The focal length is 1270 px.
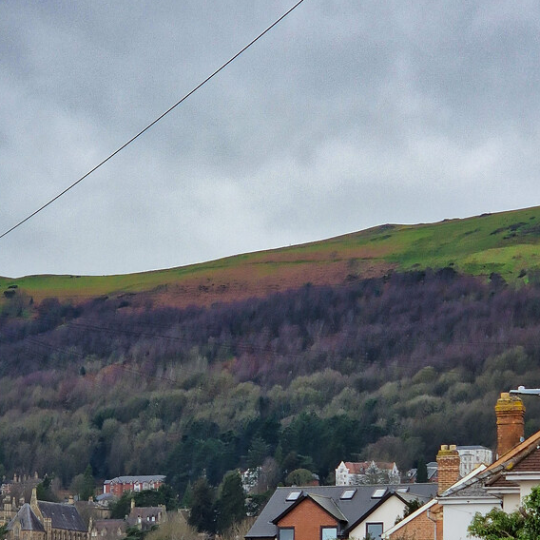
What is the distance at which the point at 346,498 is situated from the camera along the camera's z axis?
7601cm

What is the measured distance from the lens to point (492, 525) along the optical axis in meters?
24.2

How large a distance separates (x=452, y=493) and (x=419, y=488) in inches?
1511

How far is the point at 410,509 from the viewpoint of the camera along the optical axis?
60.8 m

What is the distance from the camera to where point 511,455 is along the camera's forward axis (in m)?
37.5

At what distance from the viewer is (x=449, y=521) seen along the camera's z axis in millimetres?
42032

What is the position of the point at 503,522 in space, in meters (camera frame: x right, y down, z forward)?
(4.46, 4.82, 24.17)

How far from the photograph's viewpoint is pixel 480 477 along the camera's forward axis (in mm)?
40117

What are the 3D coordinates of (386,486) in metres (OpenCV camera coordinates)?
(7.16, 13.29, 77.78)

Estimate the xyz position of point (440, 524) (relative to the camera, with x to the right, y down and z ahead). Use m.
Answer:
(6.41, 9.56, 47.53)

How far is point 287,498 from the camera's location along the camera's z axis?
251 feet

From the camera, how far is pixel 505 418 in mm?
41234

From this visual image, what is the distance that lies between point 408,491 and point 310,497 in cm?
621

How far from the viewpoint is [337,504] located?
247ft
